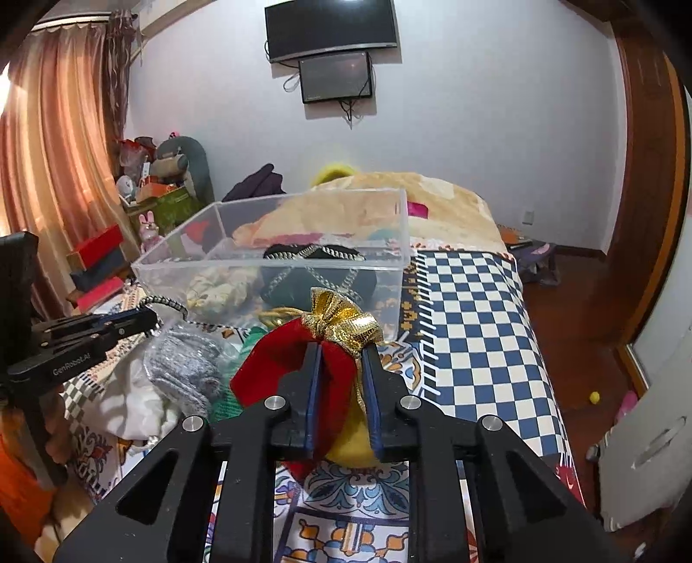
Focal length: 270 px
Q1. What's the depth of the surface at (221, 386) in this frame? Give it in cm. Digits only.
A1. 15.2

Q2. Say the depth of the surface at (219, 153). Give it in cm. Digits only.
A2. 153.1

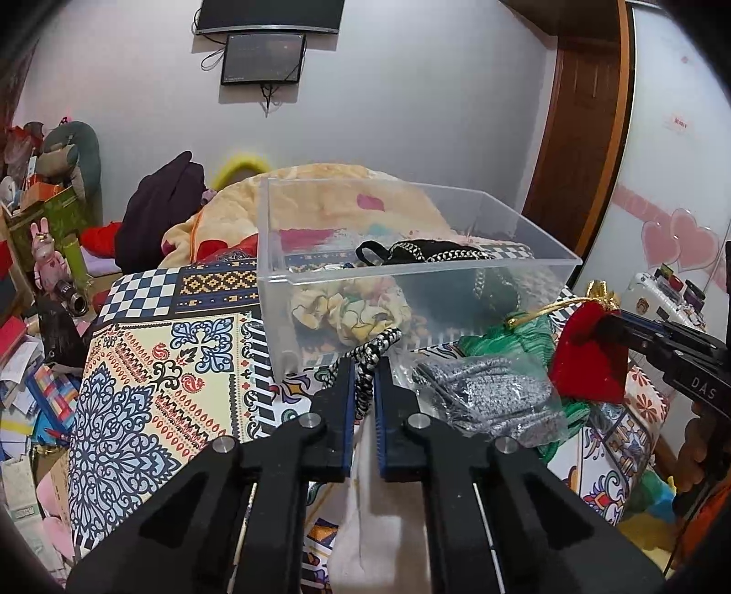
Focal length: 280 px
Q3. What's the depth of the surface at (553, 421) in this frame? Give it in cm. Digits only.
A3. 11.5

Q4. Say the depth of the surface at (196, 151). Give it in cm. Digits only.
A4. 113.0

